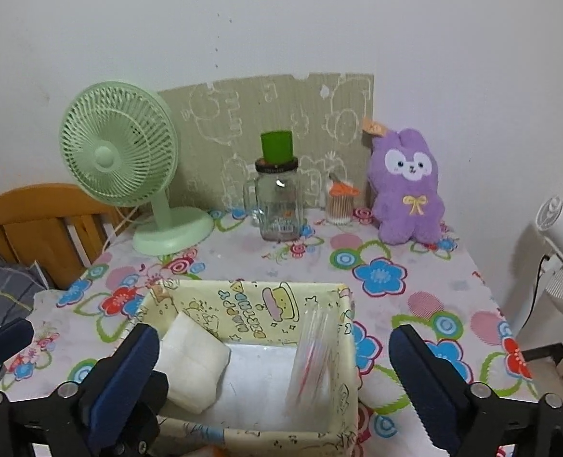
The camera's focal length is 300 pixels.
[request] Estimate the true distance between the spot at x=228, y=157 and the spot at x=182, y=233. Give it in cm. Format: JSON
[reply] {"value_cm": 19.2}
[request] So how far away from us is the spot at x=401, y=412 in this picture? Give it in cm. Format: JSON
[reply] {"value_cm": 23.5}
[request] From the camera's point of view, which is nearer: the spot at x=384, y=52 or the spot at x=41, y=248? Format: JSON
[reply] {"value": "spot at x=384, y=52"}
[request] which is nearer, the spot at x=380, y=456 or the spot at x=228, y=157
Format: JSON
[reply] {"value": "spot at x=380, y=456"}
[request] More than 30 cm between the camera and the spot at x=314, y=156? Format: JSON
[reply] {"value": true}
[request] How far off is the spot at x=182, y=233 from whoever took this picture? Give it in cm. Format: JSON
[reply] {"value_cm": 54.5}
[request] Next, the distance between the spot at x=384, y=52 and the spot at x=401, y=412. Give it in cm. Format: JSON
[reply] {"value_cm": 57.9}
